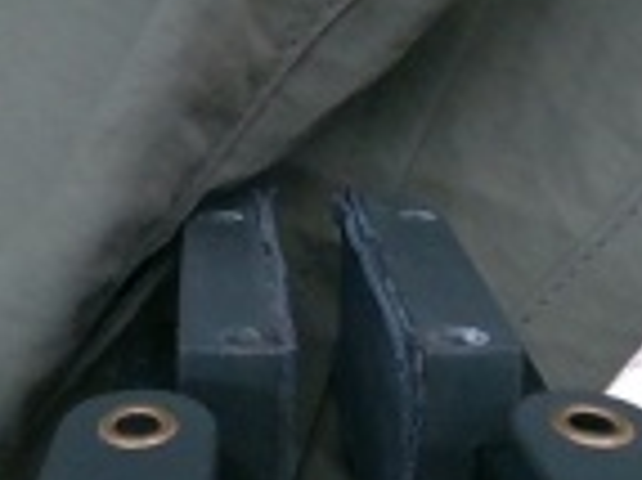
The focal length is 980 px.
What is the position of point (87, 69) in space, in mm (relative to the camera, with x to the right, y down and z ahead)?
(-28, -20, 114)

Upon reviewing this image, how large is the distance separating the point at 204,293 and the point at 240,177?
1.8cm

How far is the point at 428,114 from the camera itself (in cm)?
10.2

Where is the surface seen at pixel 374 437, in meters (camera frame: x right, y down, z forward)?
(0.004, 0.016, 0.082)

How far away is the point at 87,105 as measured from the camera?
0.111 meters

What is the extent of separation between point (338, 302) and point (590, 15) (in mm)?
39

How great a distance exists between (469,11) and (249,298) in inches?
1.68

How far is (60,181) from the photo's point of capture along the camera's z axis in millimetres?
96

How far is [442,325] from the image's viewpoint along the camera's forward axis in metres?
0.077

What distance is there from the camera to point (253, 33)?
0.310 feet

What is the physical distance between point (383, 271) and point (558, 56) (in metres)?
0.032

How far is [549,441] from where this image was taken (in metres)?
0.070

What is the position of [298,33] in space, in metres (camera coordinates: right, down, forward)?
(-0.002, -0.020, 0.095)

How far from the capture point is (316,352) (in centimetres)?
9.6

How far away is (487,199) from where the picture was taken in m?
0.097

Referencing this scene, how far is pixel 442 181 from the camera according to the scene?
0.099m
